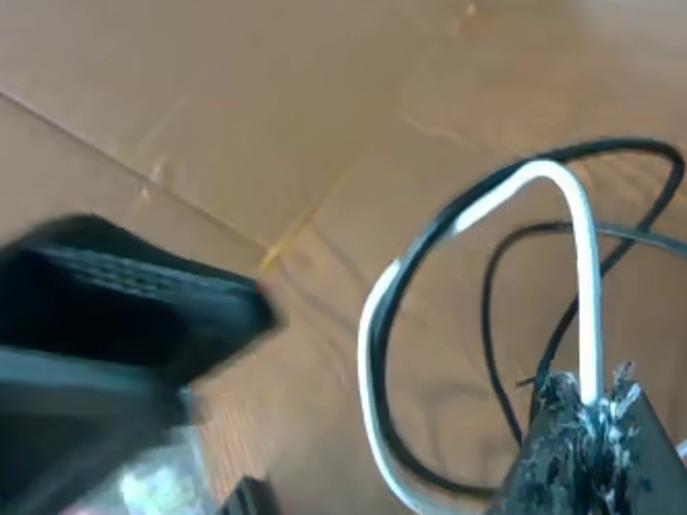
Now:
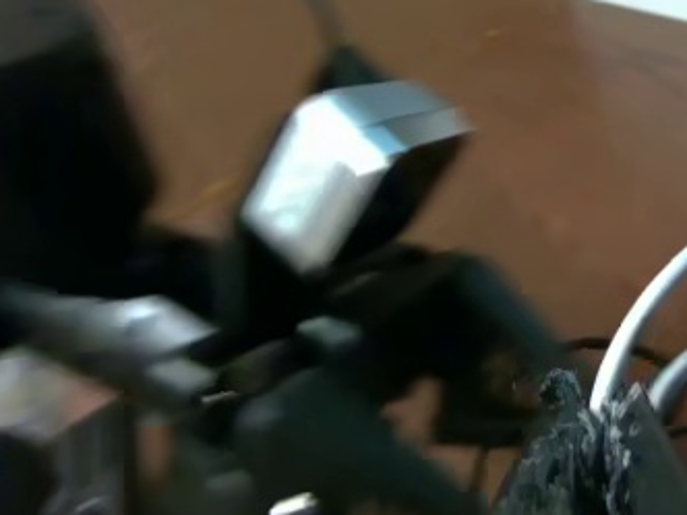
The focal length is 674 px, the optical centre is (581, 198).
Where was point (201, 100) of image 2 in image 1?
[226, 179]
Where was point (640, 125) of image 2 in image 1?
[631, 42]
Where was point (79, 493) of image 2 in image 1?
out of view
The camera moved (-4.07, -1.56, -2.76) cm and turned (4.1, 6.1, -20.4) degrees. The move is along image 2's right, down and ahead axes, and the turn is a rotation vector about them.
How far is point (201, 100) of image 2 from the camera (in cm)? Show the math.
Same point in image 1: (226, 179)
Lens distortion: small
Corrected for the turn = (226, 179) rotated by (-4.1, -6.1, 20.4) degrees = (155, 84)
Disparity in x = 155 - 201 = -46 px
Pixels from centre = 155 - 581 = -426 px
Depth = (focal length * move right - pixels from centre * move ahead) / disparity = (674 * (-4.07) - (-426) * (-2.76)) / (-46) = (-2743.18 - 1175.76) / (-46) = -3918.94 / (-46) = 85.2 cm
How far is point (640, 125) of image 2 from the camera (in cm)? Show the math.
Same point in image 1: (631, 42)
Lens distortion: small
Corrected for the turn = (631, 42) rotated by (-4.1, -6.1, 20.4) degrees = (602, 106)
Disparity in x = 602 - 640 = -38 px
Pixels from centre = 602 - 581 = 21 px
Depth = (focal length * move right - pixels from centre * move ahead) / disparity = (674 * (-4.07) - 21 * (-2.76)) / (-38) = (-2743.18 - (-57.96)) / (-38) = -2685.22 / (-38) = 70.7 cm
